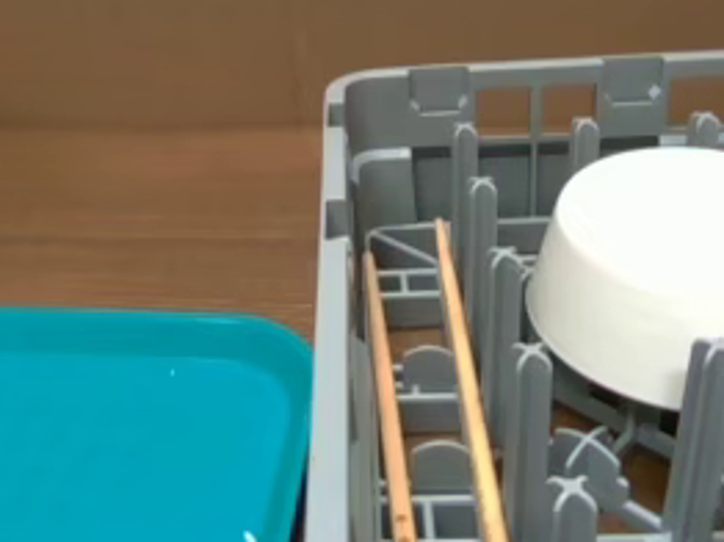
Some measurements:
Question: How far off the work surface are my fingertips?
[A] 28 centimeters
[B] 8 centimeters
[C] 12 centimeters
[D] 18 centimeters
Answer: D

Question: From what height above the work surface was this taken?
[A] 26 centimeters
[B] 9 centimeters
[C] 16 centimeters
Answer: A

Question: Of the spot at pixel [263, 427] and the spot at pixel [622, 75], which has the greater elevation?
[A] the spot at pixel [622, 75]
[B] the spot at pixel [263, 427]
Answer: A

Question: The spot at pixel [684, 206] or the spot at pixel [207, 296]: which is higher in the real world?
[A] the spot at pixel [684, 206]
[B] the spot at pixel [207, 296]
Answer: A

